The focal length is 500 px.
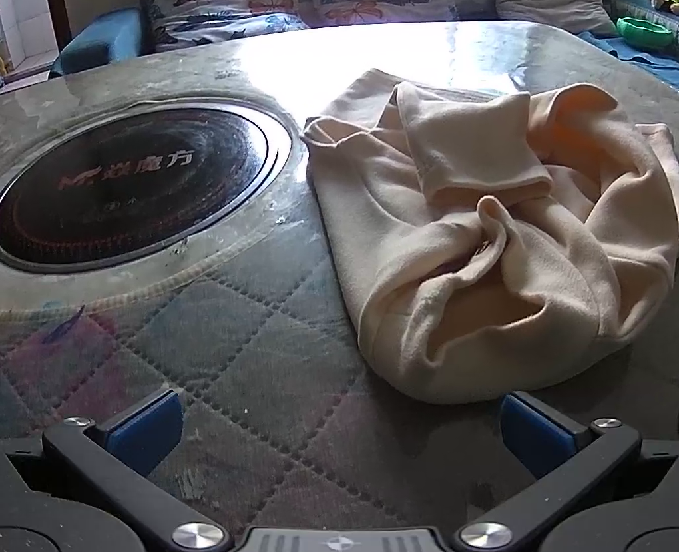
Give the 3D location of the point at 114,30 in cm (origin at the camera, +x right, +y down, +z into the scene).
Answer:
(-73.7, -80.2, 135.3)

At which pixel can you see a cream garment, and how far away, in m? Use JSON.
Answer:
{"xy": [493, 232], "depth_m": 0.206}

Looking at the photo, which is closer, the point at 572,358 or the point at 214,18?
the point at 572,358

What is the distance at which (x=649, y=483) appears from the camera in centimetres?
7.9

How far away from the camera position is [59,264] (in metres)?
0.267

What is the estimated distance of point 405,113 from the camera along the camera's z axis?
277mm

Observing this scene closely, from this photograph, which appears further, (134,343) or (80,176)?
(80,176)

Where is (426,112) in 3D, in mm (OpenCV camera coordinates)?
(51, -95, 275)

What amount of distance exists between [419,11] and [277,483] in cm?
205.7

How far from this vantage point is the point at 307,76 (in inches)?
18.58

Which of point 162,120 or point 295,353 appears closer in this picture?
point 295,353

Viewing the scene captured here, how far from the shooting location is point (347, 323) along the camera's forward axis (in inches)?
8.69

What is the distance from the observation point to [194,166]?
1.135 feet

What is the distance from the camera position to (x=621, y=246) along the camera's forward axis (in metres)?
0.199

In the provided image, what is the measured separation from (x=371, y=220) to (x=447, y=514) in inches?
5.93

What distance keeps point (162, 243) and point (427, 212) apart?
15.2 centimetres

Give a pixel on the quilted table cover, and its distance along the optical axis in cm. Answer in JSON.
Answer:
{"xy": [240, 359], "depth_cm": 20.7}

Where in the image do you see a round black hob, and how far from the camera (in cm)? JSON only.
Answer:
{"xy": [134, 186], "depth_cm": 33.0}

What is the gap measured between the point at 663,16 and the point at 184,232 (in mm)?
2416

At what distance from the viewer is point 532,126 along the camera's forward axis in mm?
292
